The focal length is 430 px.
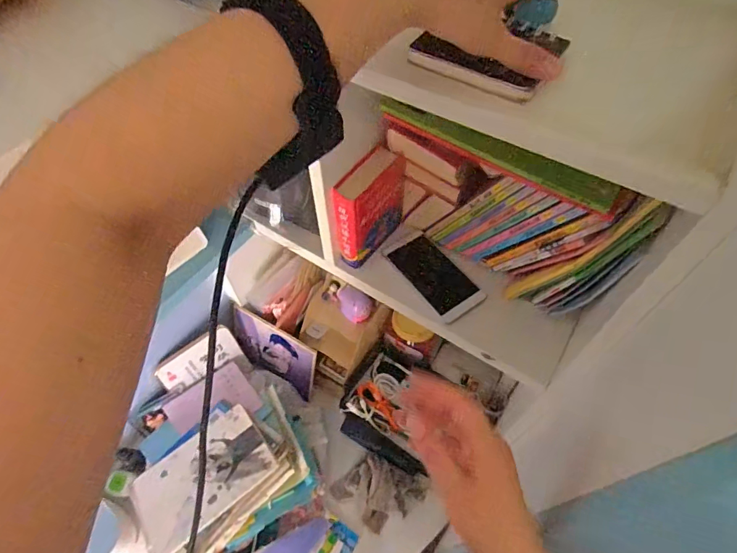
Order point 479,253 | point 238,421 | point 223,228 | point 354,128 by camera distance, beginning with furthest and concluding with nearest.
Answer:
1. point 238,421
2. point 223,228
3. point 479,253
4. point 354,128

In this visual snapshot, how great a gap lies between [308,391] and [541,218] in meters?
0.757

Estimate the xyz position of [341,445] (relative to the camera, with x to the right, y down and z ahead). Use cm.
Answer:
(-6.6, 41.0, 105.0)

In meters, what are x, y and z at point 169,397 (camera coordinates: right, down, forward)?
(-0.462, 0.282, 1.008)

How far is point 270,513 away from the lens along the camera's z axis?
2.816ft

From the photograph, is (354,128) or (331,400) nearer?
(354,128)

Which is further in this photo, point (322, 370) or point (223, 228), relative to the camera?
point (322, 370)

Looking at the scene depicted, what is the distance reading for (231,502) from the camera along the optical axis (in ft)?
2.760

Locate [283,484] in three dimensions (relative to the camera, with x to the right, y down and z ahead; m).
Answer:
(-0.171, 0.418, 0.874)

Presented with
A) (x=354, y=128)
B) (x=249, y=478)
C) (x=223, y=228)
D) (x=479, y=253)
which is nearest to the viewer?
(x=354, y=128)

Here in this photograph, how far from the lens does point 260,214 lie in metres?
0.644

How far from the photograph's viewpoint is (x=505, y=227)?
0.546 meters

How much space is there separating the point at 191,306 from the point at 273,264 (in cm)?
21.3

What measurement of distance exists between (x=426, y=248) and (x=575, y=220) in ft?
0.745

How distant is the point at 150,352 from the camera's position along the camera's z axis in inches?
36.53

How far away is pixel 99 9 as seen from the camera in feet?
1.520

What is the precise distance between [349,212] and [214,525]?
26.02 inches

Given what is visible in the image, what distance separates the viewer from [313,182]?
0.512m

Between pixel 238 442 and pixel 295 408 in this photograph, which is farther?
pixel 295 408

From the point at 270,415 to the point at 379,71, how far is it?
2.738 ft

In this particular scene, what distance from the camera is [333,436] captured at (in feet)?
3.457

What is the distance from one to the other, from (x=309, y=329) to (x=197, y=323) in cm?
26.0

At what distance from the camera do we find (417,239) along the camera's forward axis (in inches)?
25.52
